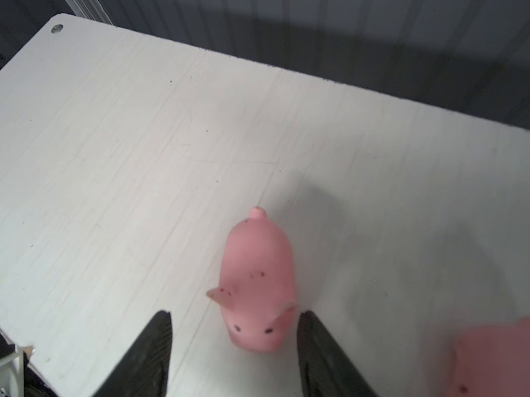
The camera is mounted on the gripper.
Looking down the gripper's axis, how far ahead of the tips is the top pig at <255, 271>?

11 millimetres.

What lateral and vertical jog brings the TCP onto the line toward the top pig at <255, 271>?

9 millimetres to the right, 13 millimetres up.

